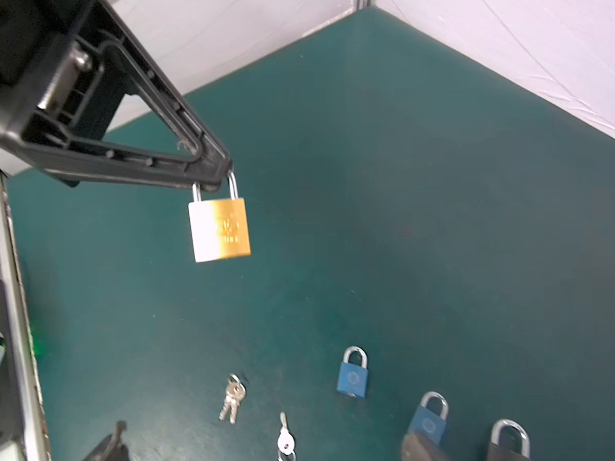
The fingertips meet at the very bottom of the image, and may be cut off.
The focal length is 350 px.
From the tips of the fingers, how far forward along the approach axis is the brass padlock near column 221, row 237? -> 78 millimeters
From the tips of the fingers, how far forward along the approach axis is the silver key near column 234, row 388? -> 180 millimeters
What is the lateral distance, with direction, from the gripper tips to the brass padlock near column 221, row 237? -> left: 17 millimeters
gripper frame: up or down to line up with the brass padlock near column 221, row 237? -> up
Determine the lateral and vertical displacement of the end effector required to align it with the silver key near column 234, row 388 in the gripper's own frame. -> left: 26 millimeters, down: 168 millimeters
